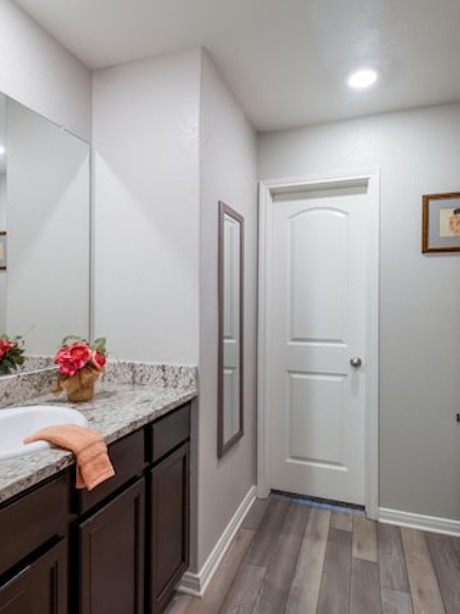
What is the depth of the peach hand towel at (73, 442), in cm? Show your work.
Opposite edges: (48, 426), (109, 479)
Physical span ~ 22.4 cm
Apparent span = sqrt((109 - 48)**2 + (479 - 426)**2) = 81 px
Focal length ~ 390 px
Depth = focal length * physical span / apparent span = 390 * 22.4 / 81 = 107.9 cm
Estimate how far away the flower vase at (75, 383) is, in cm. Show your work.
Opposite edges: (56, 380), (98, 380)
Physical span ~ 16.8 cm
Apparent span = 98 - 56 = 42 px
Depth = focal length * physical span / apparent span = 390 * 16.8 / 42 = 156.0 cm
